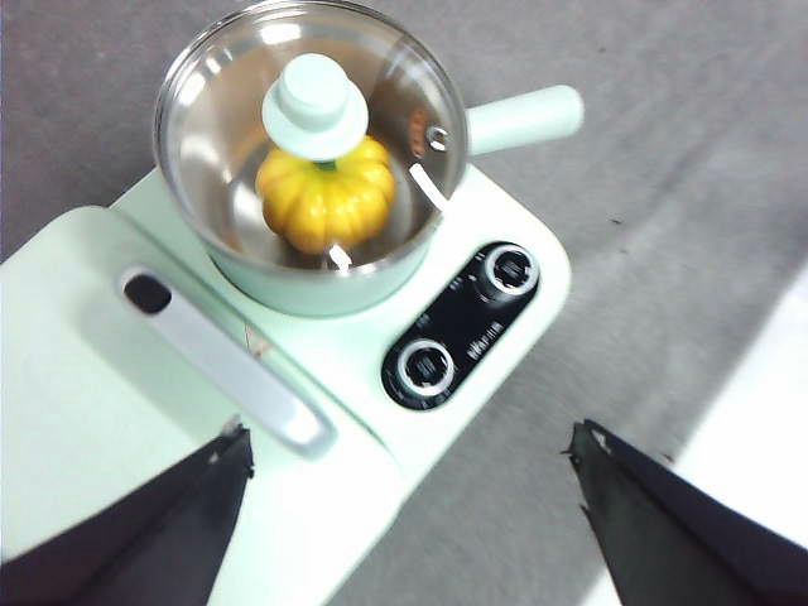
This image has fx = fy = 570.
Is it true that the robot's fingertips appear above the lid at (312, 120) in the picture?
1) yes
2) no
2)

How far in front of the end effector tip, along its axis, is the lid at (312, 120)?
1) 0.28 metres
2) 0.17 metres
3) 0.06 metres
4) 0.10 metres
2)

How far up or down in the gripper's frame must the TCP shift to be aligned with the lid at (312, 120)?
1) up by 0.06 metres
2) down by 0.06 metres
1)

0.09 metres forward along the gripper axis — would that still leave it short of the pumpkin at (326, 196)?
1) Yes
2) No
1)

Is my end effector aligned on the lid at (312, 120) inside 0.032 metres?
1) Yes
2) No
2)

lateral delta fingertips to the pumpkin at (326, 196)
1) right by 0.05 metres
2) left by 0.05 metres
2)

